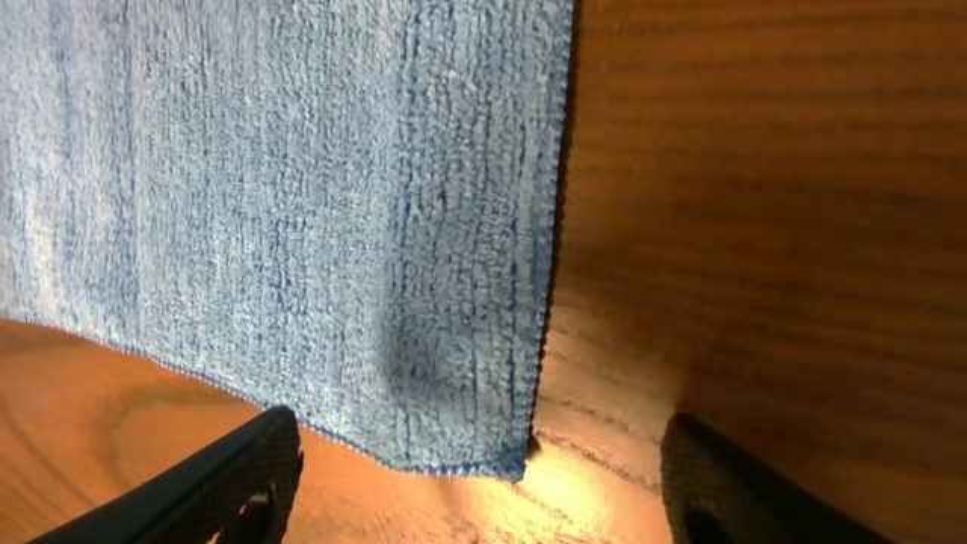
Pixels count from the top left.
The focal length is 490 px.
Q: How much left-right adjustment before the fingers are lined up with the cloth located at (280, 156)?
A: 0.053 m to the left, more or less.
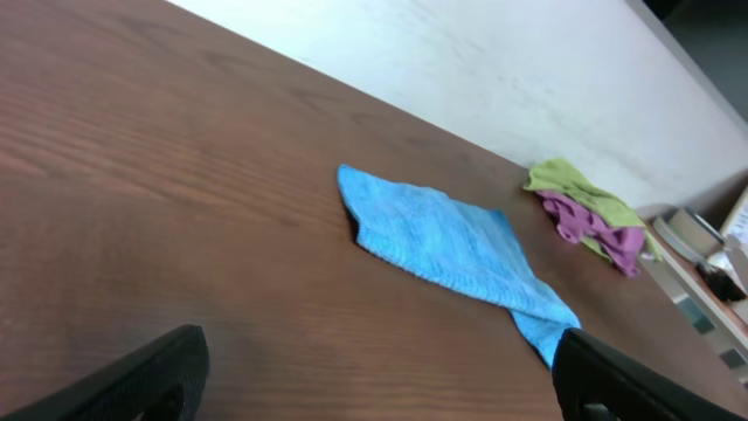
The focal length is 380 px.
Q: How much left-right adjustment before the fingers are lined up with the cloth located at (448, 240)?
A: 0.082 m to the right, more or less.
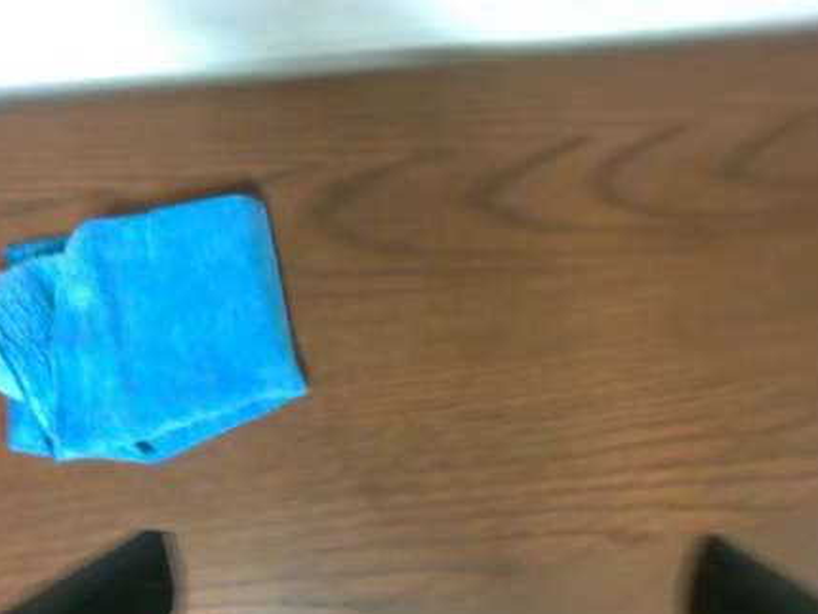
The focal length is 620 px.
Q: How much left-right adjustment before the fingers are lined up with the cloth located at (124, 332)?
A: 0.170 m to the left, more or less.
